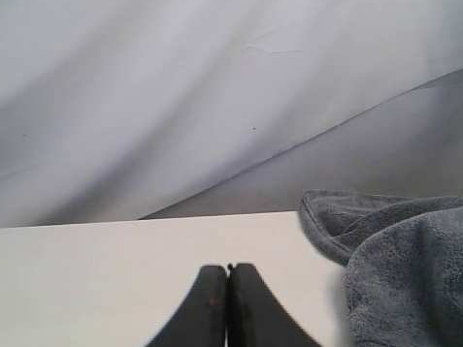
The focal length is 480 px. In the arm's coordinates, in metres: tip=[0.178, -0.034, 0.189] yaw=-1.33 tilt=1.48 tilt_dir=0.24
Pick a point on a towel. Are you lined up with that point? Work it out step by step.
Towel: pixel (439, 299)
Spot straight below the gripper: below the picture
Offset right in the picture ≈ 0.130 m
Offset up in the picture ≈ 0.144 m
Picture right, in the arm's axes = (cos(yaw), sin(yaw)) = (cos(-1.33), sin(-1.33)) = (0.238, -0.971)
Picture up, in the arm's axes = (-sin(yaw), cos(yaw)) = (0.971, 0.238)
Move = offset right × picture right + offset up × picture up = 0.130 × (0.238, -0.971) + 0.144 × (0.971, 0.238) = (0.171, -0.092) m
Target = tip + move = (0.178, -0.034) + (0.171, -0.092) = (0.349, -0.126) m
Length of the move = √(0.171² + (-0.092)²) = 0.194 m
Lined up (within 0.02 m)? 0.194 ≥ 0.02, so no
